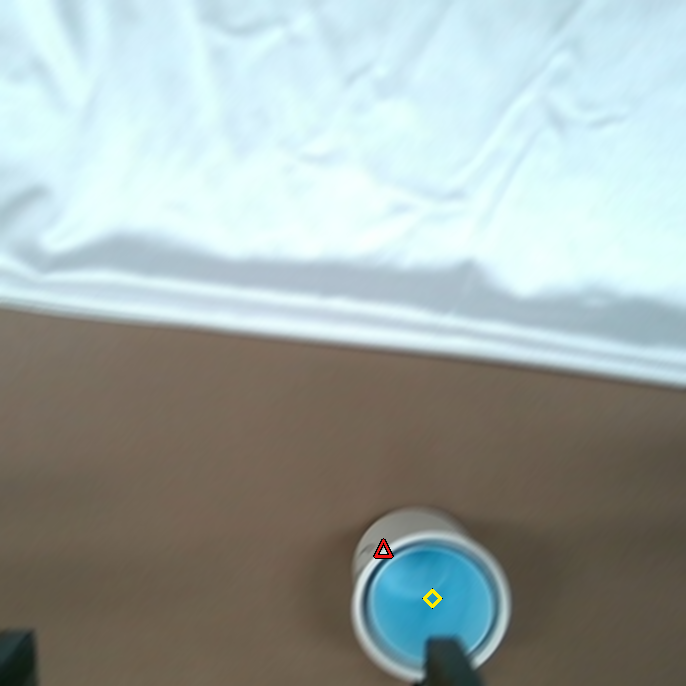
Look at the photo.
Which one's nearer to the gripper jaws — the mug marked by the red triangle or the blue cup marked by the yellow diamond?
the mug
